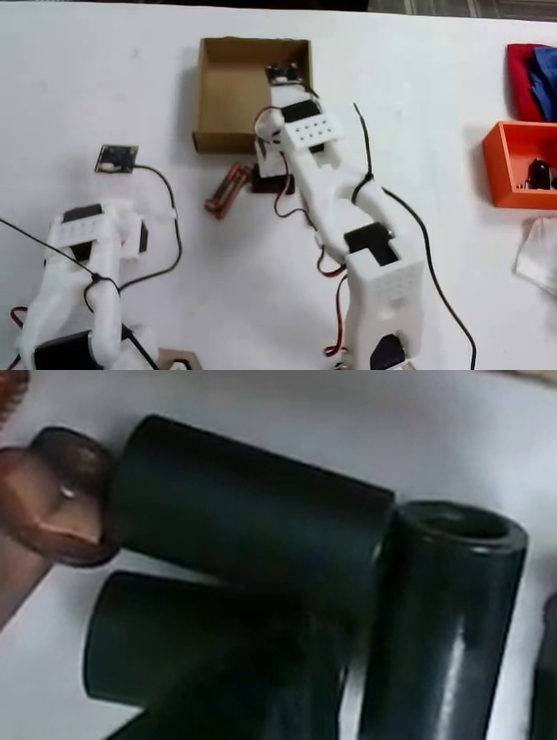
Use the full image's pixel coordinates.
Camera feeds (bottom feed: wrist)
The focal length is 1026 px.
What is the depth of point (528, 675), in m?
0.15
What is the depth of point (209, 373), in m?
0.13
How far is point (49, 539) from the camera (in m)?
0.13
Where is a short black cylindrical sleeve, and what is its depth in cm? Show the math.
Pixel: (443, 633)
Opposite edges: (373, 628), (502, 657)
Apparent span = √((502 - 373)² + (657 - 628)²) = 132 px
True span ≈ 1.7 cm
Depth = focal length × true span / apparent span = 1026 × 1.7 / 132 = 13.2 cm
